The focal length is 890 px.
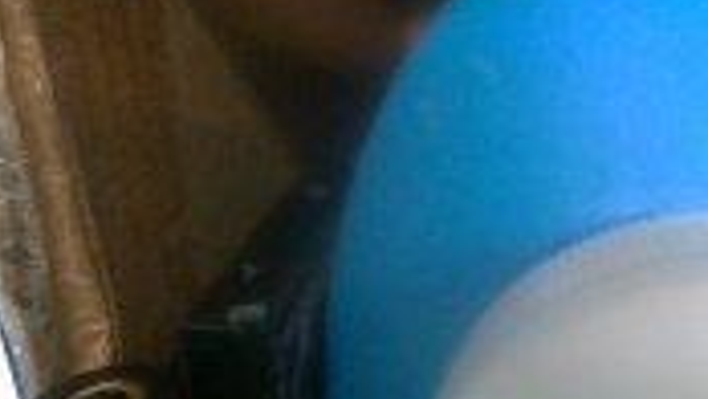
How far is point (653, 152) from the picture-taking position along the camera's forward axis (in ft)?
0.22

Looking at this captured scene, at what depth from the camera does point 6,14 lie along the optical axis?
72 mm

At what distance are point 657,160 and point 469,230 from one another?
16 mm

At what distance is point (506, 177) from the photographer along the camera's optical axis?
7.2 centimetres

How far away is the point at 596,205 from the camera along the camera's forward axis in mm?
69

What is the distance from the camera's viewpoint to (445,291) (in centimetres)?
7.4

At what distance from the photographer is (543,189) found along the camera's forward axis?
71 mm

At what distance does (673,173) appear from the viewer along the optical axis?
0.221 ft

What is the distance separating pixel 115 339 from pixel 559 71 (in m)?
0.04

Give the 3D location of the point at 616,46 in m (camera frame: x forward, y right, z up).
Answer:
(0.071, 0.022, 0.013)

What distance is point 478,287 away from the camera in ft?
0.24

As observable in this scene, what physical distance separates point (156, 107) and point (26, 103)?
0.01 m

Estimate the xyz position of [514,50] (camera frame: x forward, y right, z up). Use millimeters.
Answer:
(74, 14, 13)

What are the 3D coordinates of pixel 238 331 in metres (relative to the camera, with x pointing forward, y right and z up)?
(0.076, -0.009, -0.011)

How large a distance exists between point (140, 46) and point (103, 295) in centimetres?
2.1

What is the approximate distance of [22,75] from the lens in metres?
0.07
